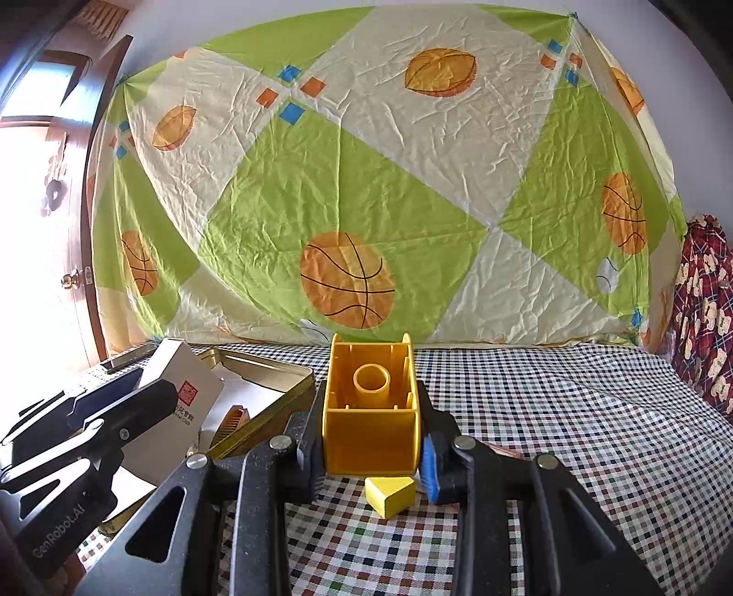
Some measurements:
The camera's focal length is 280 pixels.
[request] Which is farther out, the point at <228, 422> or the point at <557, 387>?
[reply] Comparing how far the point at <228, 422> and the point at <557, 387> are from the camera, the farther is the point at <557, 387>.
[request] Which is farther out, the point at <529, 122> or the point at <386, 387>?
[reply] Comparing how far the point at <529, 122> and the point at <386, 387> are from the camera, the farther is the point at <529, 122>.
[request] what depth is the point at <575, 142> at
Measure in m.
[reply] Relative to the camera, the point at <575, 142> sits at a depth of 0.33 metres.
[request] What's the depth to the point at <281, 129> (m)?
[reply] The point at <281, 129> lies at roughly 0.39 metres from the camera.
